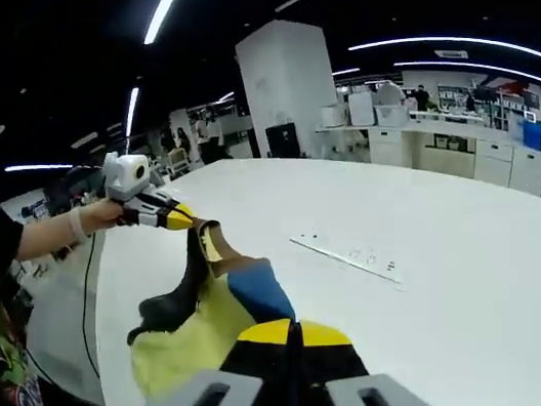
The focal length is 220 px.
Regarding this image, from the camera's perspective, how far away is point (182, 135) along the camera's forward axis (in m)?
5.13

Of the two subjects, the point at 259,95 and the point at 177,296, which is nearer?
the point at 177,296

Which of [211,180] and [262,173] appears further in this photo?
[211,180]

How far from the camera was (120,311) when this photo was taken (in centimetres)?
39.3

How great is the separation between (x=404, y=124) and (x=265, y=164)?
63.50 inches

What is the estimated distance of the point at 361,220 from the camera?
51.0 cm

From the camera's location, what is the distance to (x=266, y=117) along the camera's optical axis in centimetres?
301.3

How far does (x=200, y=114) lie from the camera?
5.38 meters

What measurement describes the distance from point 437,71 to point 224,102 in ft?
18.93

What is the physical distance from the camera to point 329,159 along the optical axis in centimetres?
289.4

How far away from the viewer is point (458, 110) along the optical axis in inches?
128.58

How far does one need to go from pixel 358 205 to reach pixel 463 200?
34.7cm

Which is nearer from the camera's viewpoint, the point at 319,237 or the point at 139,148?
the point at 319,237

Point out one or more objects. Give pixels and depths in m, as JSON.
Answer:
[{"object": "garment", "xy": [199, 325], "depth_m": 0.314}]

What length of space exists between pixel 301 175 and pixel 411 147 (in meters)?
1.81

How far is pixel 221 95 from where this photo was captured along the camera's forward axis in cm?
533.5

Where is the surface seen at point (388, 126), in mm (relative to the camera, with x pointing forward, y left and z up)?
(1878, -1187, 810)

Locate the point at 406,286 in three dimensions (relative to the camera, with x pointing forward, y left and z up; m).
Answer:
(0.289, -0.225, -0.138)
